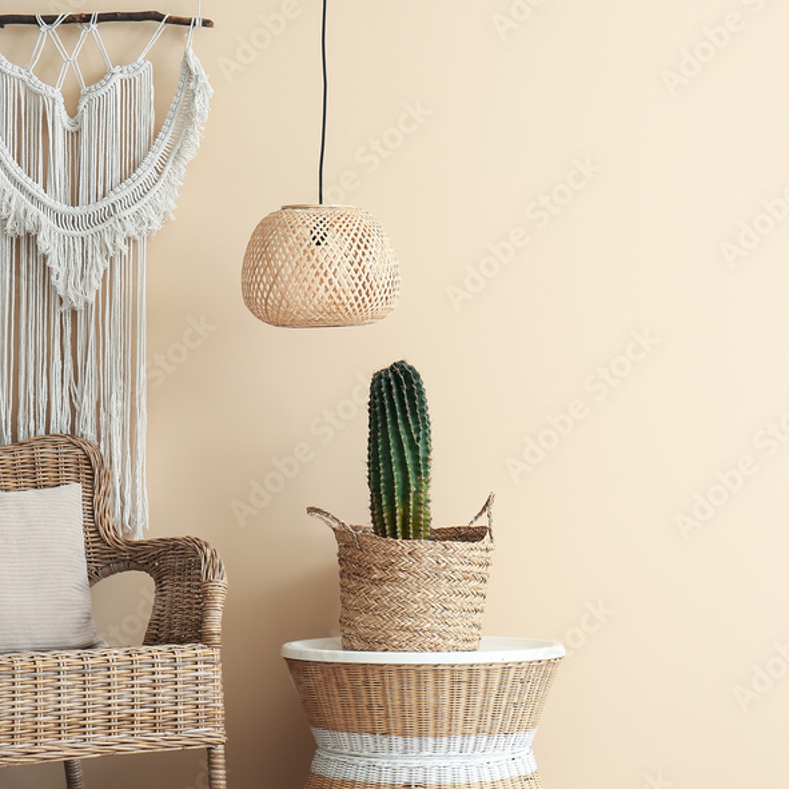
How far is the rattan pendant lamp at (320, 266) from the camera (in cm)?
250.6
